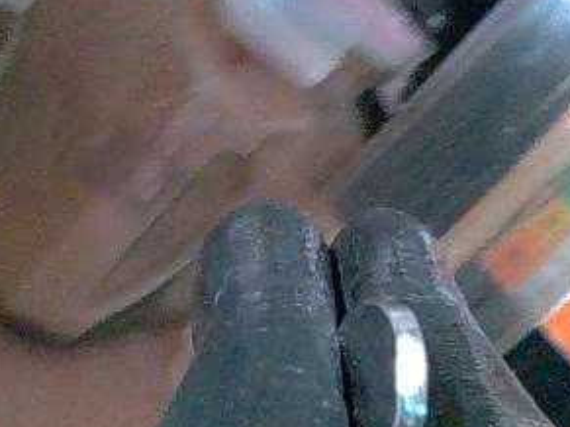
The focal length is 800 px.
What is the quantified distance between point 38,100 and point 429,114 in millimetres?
121

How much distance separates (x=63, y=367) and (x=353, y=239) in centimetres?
18.5

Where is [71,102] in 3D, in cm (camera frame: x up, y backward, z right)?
(3.0, -21.5, -5.9)

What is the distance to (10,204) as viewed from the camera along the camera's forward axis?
0.227 meters

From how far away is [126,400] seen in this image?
260 mm

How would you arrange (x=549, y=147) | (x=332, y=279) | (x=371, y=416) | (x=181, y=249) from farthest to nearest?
(x=549, y=147)
(x=181, y=249)
(x=332, y=279)
(x=371, y=416)

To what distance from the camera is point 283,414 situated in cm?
5.9

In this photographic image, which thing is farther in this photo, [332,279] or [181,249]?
[181,249]

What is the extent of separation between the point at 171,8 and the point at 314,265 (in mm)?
137

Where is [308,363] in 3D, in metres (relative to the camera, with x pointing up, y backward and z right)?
(-0.012, -0.064, 0.002)

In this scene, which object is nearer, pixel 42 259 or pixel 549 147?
pixel 42 259

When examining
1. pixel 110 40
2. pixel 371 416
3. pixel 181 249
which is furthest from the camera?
pixel 181 249

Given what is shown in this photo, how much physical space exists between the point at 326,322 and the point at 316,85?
15.3 cm

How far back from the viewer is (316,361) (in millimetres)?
65

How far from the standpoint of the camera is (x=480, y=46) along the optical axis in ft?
0.785

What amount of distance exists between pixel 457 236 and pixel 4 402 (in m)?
0.175

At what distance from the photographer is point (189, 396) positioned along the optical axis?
2.52 inches

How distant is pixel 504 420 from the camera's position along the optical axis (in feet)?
0.200

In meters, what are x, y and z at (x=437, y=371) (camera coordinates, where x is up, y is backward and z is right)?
(-0.013, -0.065, 0.012)

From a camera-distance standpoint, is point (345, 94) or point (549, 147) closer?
point (345, 94)

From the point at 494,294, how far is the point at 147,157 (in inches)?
6.24

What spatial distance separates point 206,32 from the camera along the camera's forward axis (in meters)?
0.202

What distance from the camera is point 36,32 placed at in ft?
0.711
